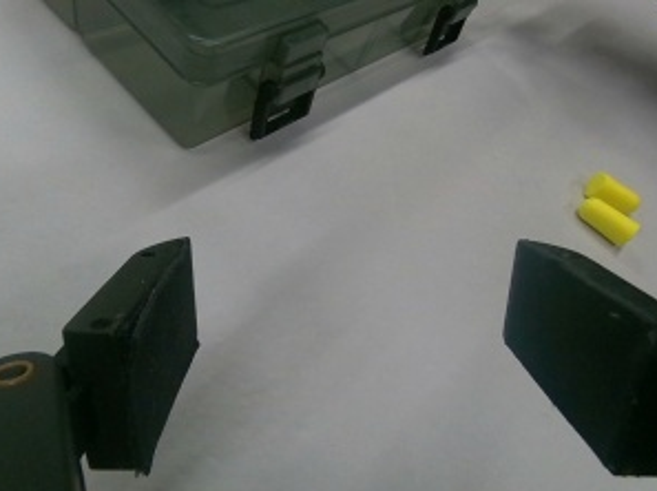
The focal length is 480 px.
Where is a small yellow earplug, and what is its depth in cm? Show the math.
Pixel: (605, 217)
Edge pixels: (584, 201), (631, 238)
Apparent span = √((631 − 584)² + (238 − 201)²) = 60 px
True span ≈ 2.5 cm
Depth = focal length × true span ÷ apparent span = 480 × 2.5 ÷ 60 = 20.0 cm
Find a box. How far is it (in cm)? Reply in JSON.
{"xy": [222, 63], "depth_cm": 13.8}
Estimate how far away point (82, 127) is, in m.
0.160
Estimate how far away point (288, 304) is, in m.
0.152
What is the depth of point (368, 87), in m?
0.218
